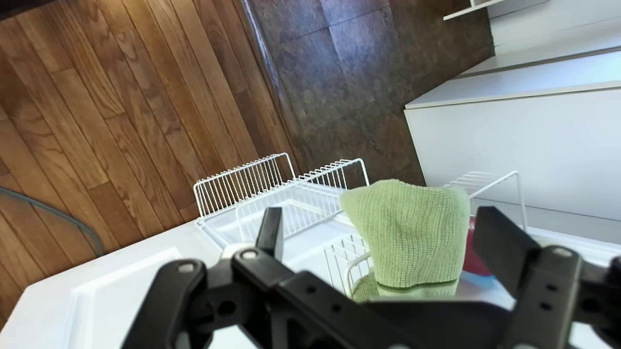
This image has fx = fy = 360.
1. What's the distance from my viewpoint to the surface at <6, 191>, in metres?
0.814
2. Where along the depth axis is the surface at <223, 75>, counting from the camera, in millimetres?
1009
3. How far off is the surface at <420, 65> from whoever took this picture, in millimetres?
1331
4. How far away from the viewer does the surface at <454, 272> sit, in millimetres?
300
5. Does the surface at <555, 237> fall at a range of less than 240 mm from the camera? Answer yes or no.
No
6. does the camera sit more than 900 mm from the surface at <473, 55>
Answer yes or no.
Yes
